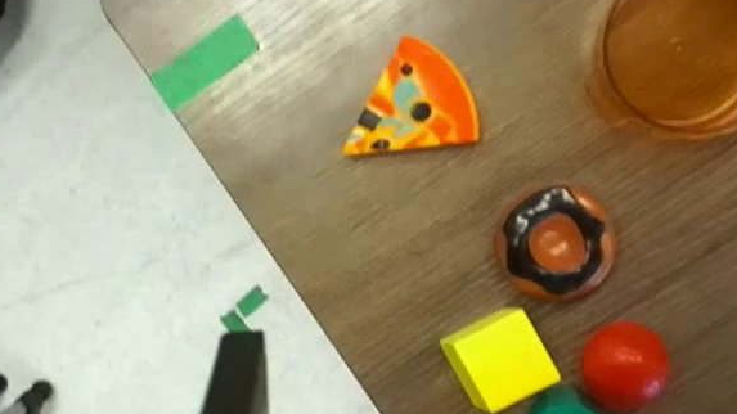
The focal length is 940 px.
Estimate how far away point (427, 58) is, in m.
0.473
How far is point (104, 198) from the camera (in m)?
1.246
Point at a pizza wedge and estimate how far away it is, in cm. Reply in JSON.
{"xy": [421, 102], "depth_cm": 47.5}
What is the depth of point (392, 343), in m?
0.504
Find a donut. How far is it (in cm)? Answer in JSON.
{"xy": [556, 244], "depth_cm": 46.3}
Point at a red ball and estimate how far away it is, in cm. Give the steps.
Location: (628, 364)
Edges: (614, 322), (635, 411)
Apparent span = √((635 − 614)² + (411 − 322)²) = 91 px
Actual span ≈ 4.5 cm
Distance from the camera = focal length × actual span ÷ apparent span = 940 × 4.5 ÷ 91 = 46.5 cm
